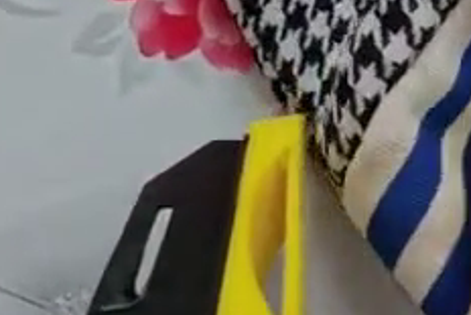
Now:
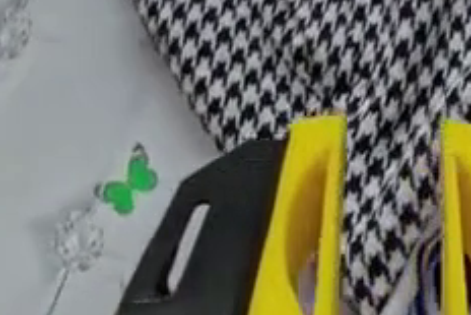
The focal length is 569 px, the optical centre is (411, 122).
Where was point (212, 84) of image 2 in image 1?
out of view
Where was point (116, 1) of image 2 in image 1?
out of view
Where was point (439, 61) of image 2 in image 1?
out of view
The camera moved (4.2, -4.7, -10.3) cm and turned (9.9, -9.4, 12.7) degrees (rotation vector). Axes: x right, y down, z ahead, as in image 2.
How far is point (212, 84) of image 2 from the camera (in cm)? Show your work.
Same point in image 1: out of view, so can't triangulate
Depth ≈ 27.4 cm
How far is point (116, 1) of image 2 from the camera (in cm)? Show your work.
Same point in image 1: out of view, so can't triangulate
Depth ≈ 31.5 cm
